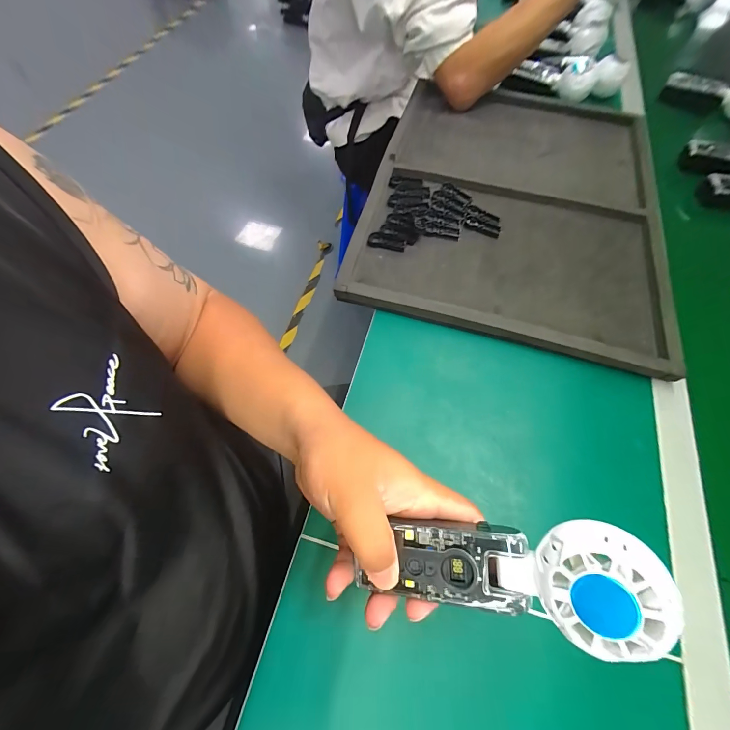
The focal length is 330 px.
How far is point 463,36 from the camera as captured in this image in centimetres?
55.6

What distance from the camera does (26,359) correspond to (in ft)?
0.532

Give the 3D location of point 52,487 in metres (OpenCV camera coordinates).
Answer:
(-0.160, 0.062, 0.169)

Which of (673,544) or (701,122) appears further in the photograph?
(701,122)

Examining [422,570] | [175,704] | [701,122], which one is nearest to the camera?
[422,570]

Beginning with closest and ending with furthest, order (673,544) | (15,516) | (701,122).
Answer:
(15,516) → (673,544) → (701,122)

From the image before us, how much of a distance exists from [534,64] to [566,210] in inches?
16.28

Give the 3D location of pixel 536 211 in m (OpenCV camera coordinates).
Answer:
(0.264, -0.237, 0.510)

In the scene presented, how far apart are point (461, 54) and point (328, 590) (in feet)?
2.505

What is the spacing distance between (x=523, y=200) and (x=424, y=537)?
52.7 centimetres

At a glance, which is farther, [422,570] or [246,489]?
[246,489]

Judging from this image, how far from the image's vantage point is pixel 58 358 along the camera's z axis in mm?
174

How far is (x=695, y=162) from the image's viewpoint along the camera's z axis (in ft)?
1.855

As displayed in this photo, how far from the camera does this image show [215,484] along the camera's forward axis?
11.20 inches

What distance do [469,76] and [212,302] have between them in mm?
594

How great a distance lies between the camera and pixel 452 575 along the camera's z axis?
0.666ft

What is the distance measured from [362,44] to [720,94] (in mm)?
713

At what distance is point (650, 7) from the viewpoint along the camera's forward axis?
886mm

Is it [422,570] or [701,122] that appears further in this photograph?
[701,122]

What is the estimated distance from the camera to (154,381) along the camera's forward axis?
23.4 cm

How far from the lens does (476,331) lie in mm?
421

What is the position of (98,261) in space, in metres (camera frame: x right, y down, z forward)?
(-0.166, -0.064, 0.206)

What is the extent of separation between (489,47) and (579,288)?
0.403 meters
